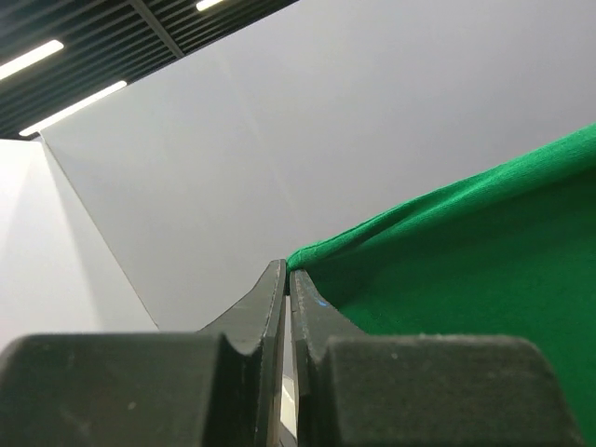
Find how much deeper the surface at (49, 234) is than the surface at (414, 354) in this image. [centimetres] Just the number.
51.2

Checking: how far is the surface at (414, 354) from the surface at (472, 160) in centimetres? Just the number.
68.3

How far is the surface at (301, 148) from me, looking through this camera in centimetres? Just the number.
62.7

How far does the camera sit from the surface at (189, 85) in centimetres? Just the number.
60.8

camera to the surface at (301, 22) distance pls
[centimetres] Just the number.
59.4

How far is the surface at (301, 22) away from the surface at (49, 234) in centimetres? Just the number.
51.6

